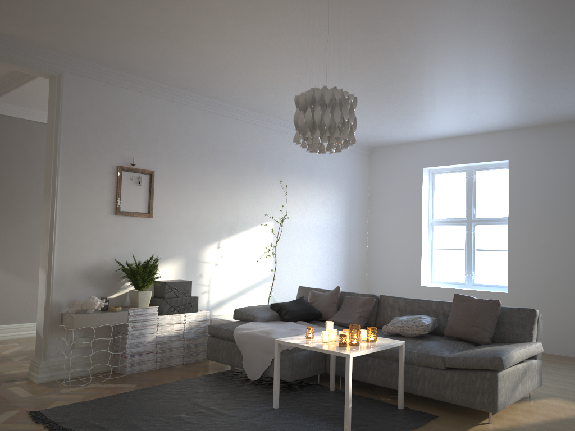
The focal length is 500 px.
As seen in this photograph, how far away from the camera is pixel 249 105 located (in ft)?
18.5

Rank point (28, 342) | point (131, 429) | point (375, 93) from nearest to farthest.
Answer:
point (131, 429) < point (375, 93) < point (28, 342)

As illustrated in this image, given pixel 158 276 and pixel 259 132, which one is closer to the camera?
pixel 158 276

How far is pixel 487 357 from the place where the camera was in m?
3.44

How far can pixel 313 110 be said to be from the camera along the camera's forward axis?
273cm

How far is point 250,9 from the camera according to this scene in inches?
133

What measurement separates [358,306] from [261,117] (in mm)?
2587

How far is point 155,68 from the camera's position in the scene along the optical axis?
4.56 meters

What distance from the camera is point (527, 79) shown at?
4574 millimetres

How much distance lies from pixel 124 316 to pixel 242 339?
3.49ft

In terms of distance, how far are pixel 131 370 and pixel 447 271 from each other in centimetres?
462

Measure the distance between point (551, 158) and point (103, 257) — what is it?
5.27 metres

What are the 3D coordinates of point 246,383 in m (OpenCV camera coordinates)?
(-0.36, 1.38, 4.31)

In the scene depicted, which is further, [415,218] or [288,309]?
[415,218]

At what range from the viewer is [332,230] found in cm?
716

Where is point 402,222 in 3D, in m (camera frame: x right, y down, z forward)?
(1.71, -0.01, 7.42)

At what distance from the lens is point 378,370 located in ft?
13.2

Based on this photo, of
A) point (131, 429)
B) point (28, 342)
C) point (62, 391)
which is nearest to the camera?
point (131, 429)

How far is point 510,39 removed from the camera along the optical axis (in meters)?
3.71

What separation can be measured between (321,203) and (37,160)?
371 cm

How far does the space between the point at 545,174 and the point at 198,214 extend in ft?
13.9

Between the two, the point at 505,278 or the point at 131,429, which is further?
the point at 505,278

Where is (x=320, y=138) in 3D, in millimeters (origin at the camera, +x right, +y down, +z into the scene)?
(179, -456, 2670)
